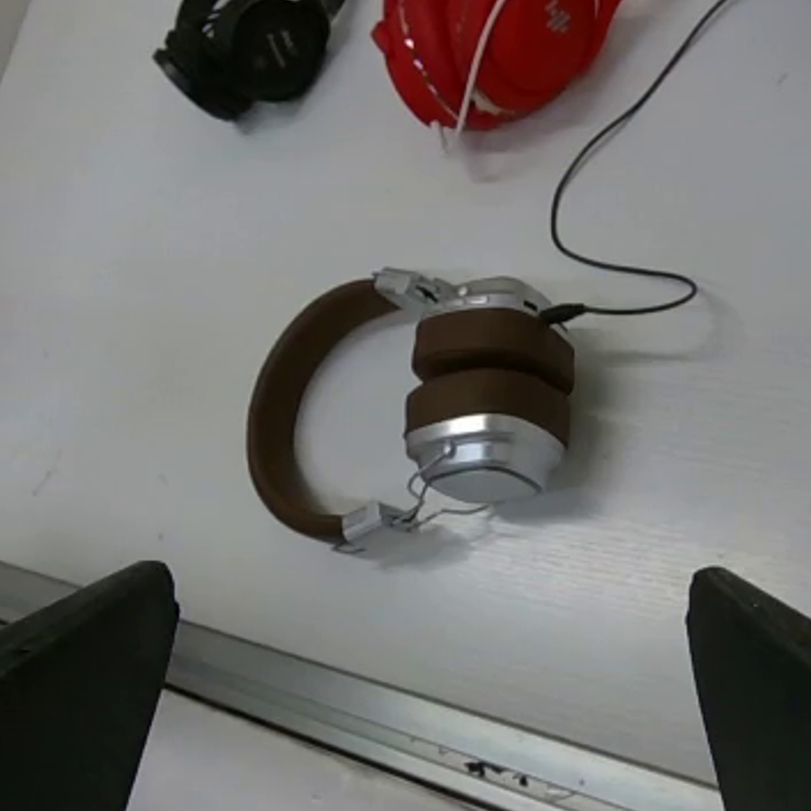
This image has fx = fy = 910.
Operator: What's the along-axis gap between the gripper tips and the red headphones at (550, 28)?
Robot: 39.7 cm.
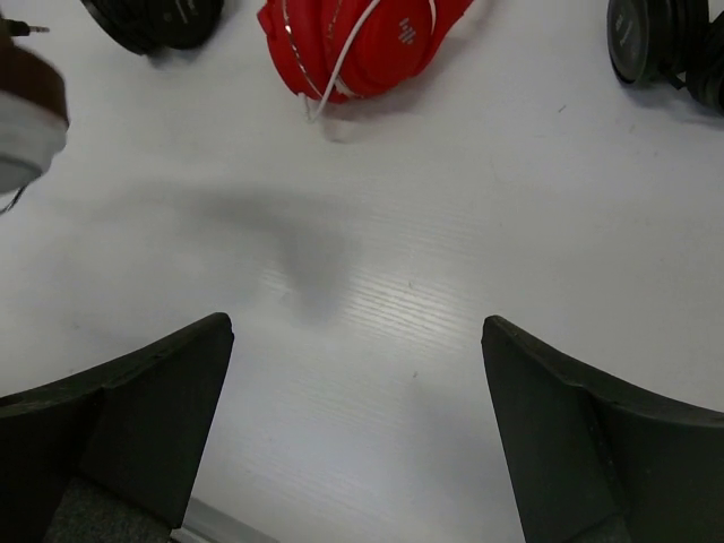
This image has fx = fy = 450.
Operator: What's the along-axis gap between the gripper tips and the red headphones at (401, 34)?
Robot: 22.9 cm.
